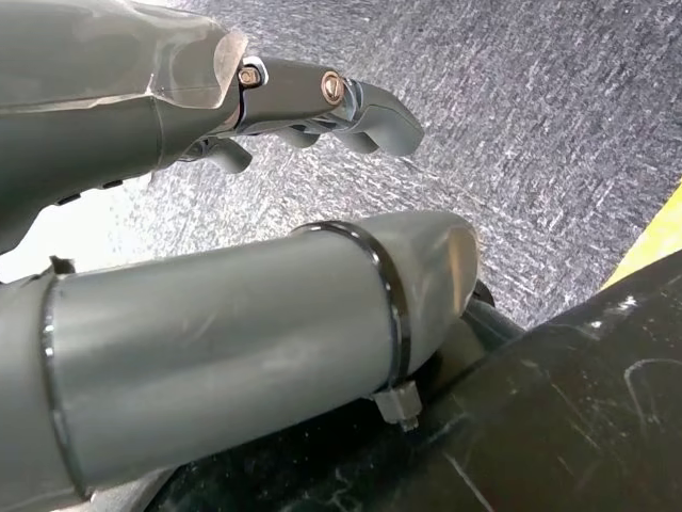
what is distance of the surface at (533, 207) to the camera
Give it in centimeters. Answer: 59 cm
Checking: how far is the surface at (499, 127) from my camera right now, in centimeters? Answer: 63 cm
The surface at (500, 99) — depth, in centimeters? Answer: 64 cm
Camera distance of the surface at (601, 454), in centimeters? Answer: 6 cm
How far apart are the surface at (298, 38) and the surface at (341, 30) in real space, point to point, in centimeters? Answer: 11 cm
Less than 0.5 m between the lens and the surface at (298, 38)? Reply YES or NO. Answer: NO
